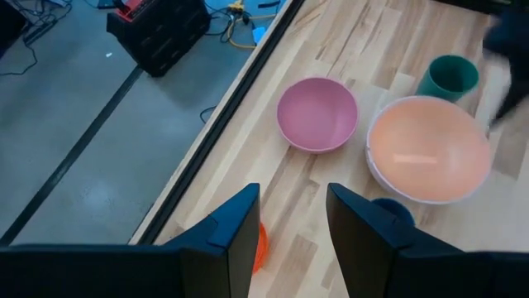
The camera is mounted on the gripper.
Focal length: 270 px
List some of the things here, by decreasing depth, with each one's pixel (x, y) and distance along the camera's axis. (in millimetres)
black cable: [45, 17]; 1966 mm
black plastic crate: [156, 38]; 1436 mm
pink bowl: [317, 115]; 558 mm
orange plastic object: [430, 150]; 491 mm

